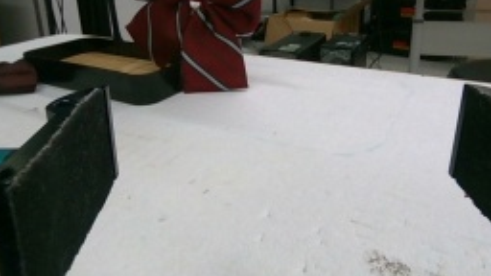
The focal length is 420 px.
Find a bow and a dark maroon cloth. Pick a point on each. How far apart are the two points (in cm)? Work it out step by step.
Bow: pixel (187, 27), depth ≈ 40.1 cm
Dark maroon cloth: pixel (0, 77), depth ≈ 42.4 cm
Gap in the image plane ≈ 19.9 cm
Depth gap = 42.4 − 40.1 = 2.3 cm
Straight-line distance = √(gap in the image plane² + depth gap²) = √(19.9² + 2.3²) = 20.0 cm
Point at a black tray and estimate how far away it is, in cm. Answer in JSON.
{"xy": [137, 89], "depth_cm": 37.7}
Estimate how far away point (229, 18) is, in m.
0.39
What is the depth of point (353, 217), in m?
0.22
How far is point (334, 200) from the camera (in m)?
0.23
